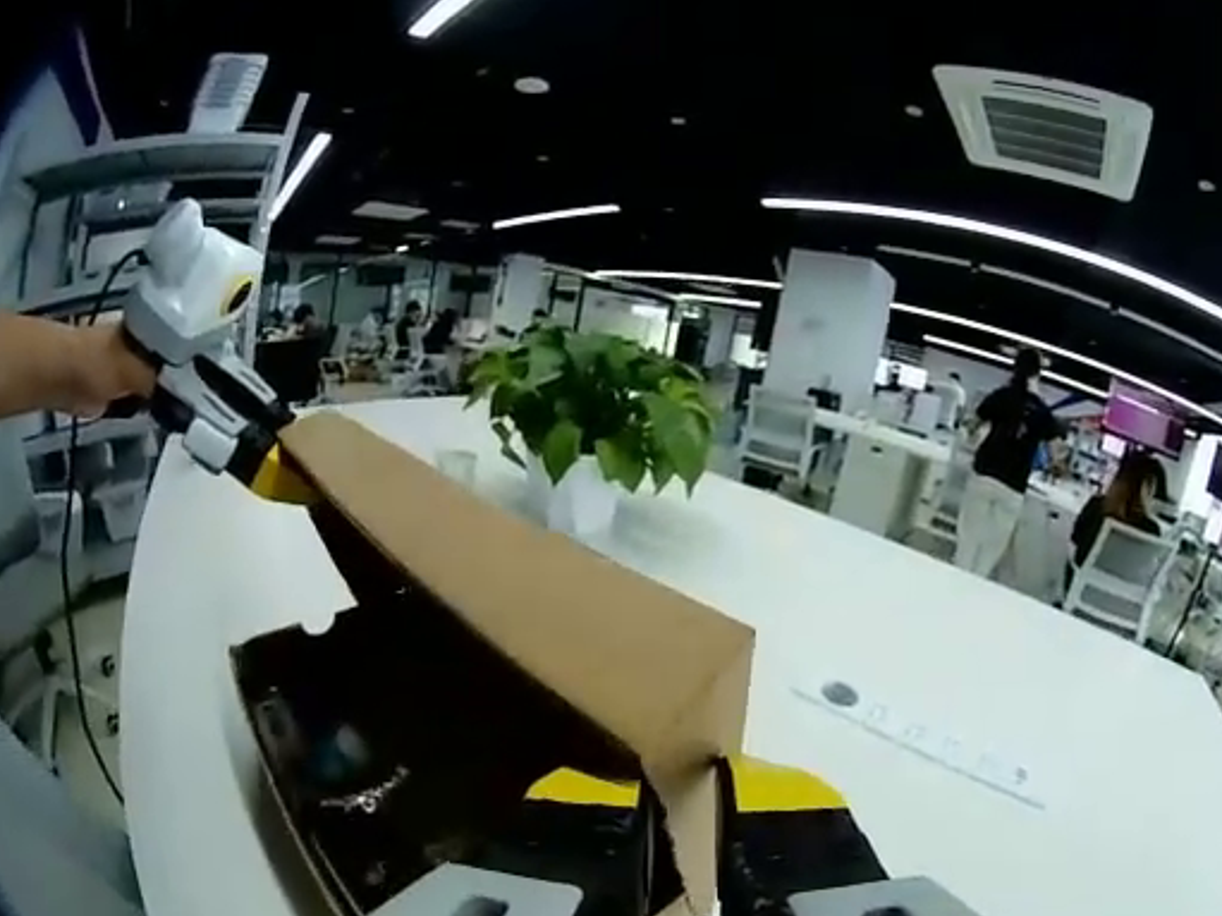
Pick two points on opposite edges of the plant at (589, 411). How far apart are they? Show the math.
Actual size: about 15.8 cm
Opposite edges: (582, 455), (603, 335)
Size in the image = sqrt((603 - 582)^2 + (455 - 335)^2) = 122 px
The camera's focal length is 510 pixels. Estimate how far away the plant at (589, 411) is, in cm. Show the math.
Distance = focal length * actual size / size in the image = 510 * 15.8 / 122 = 66.0 cm
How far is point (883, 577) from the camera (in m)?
0.799
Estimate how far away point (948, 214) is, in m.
2.975
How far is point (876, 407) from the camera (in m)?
5.045
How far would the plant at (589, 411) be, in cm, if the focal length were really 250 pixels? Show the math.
Distance = focal length * actual size / size in the image = 250 * 15.8 / 122 = 32.4 cm
